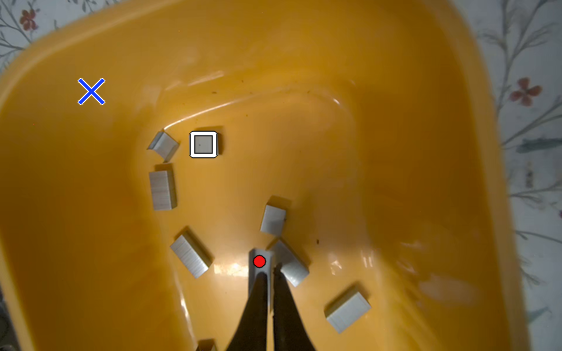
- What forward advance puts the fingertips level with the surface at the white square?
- 5.1 centimeters.
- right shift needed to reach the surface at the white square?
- No.
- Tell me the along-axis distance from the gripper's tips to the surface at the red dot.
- 2.6 centimeters.
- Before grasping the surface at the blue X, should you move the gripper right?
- No.
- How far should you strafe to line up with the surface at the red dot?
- Left 0.6 centimeters.
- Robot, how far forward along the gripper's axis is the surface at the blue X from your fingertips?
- 2.9 centimeters.
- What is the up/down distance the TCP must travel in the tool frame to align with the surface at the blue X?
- Up 7.8 centimeters.
